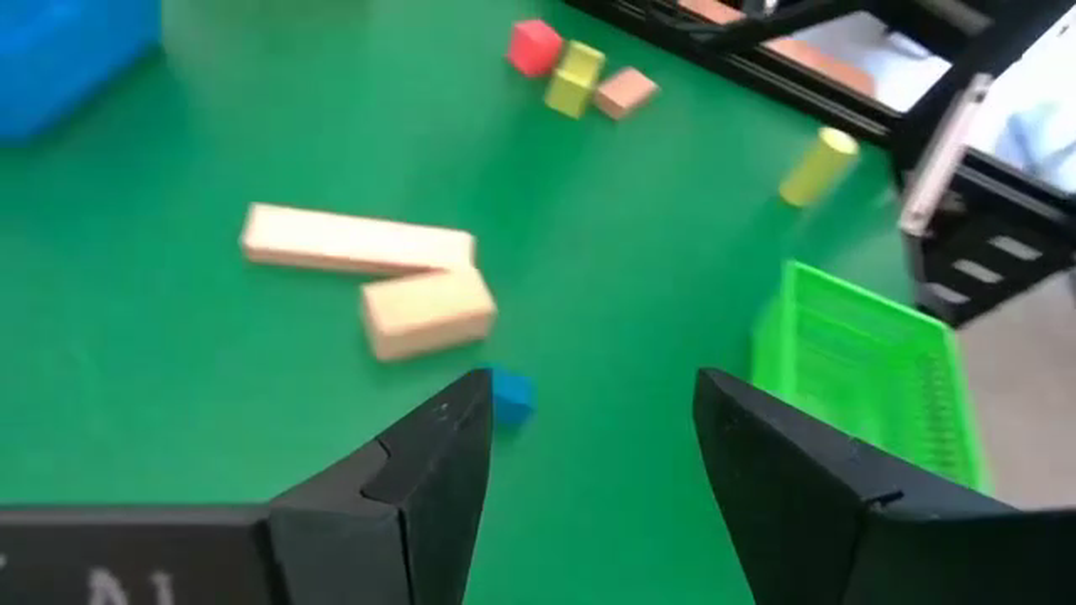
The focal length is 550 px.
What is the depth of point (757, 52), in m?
0.569
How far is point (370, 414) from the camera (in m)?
0.262
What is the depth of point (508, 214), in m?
0.362
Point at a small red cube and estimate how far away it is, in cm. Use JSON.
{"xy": [535, 39], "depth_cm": 44.2}
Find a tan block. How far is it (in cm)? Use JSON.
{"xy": [431, 310], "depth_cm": 27.2}
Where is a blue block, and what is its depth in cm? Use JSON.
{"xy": [513, 394], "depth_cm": 26.4}
